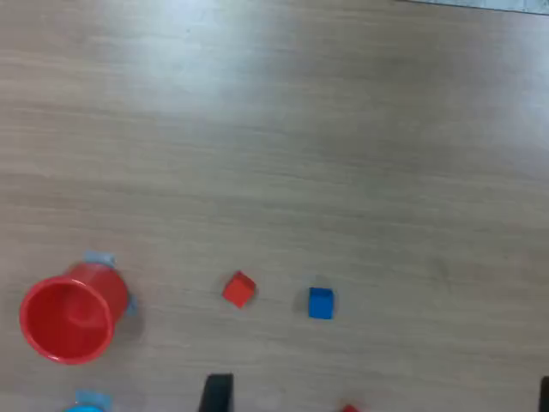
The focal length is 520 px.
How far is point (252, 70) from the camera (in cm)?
53.5
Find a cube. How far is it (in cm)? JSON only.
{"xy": [238, 291], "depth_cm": 56.4}
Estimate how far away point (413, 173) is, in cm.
55.2
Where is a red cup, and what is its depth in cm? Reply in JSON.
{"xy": [71, 311], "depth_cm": 59.7}
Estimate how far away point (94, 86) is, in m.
0.546
